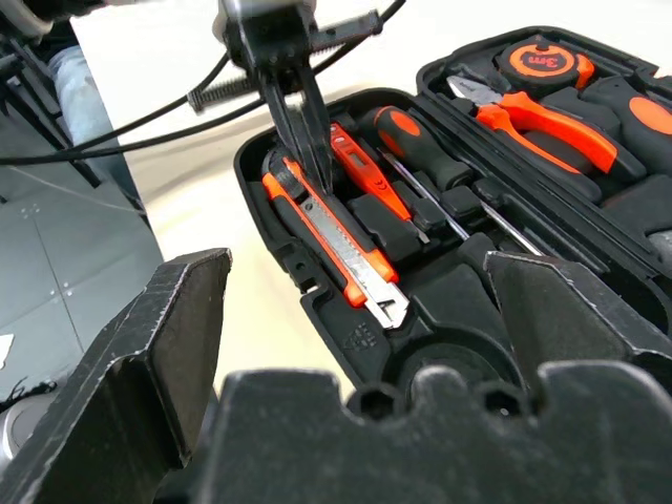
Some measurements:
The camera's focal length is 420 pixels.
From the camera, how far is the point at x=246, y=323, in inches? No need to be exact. 9 inches
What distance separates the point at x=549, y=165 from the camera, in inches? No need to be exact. 9 inches
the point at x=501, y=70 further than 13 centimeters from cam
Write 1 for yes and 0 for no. 1
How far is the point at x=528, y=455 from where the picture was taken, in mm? 43 millimeters
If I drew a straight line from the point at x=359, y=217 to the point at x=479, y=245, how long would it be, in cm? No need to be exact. 7 centimeters
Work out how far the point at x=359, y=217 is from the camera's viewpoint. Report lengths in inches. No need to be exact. 9 inches
